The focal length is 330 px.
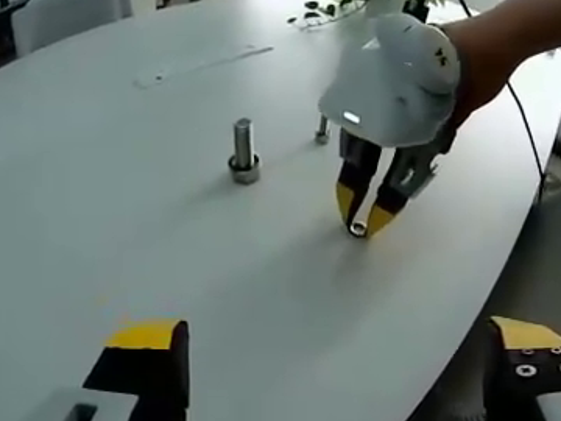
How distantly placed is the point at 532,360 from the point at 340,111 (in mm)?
151

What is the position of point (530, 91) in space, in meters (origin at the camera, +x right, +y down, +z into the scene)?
(0.611, -0.287, 0.602)

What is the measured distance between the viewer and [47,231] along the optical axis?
0.949 feet

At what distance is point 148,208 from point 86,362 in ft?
0.544

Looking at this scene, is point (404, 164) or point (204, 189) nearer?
point (404, 164)

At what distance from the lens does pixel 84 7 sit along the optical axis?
0.804 meters

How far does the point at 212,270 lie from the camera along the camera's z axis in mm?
272

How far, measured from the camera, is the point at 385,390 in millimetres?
201

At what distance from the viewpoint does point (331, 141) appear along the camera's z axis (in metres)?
0.404

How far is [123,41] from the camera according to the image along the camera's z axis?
706 mm

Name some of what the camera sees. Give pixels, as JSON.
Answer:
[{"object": "thinner upright bolt", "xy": [323, 128]}]

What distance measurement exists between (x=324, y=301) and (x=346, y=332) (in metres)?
0.031

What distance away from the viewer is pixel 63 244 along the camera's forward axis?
0.281 metres

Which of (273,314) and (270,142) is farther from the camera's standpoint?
(270,142)

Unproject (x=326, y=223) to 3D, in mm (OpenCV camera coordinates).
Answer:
(43, 13, 310)

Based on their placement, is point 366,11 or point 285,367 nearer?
point 285,367

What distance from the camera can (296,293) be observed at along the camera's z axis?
10.20 inches

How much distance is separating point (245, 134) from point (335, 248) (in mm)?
137
